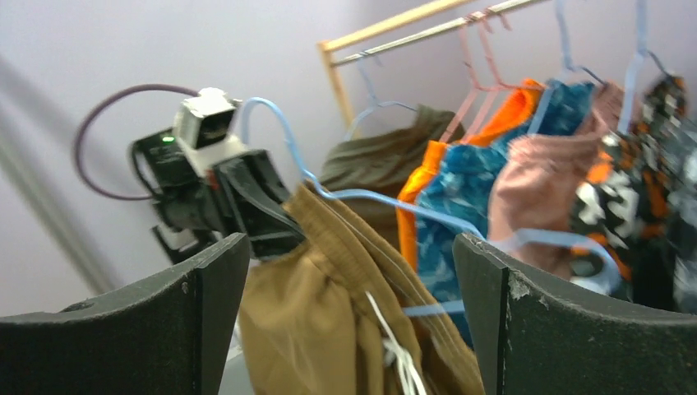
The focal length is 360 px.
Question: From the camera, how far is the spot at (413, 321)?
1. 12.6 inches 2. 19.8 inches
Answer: 1

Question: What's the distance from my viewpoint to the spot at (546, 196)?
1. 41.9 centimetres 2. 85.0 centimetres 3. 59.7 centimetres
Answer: 1

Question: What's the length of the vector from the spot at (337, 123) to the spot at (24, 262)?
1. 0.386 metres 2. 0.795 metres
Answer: 2

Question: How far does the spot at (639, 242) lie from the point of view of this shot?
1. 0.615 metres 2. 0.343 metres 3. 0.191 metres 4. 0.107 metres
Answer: 2

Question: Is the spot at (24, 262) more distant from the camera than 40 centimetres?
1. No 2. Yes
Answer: 2

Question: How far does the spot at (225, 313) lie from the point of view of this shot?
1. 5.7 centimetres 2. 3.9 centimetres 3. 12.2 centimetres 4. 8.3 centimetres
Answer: 3

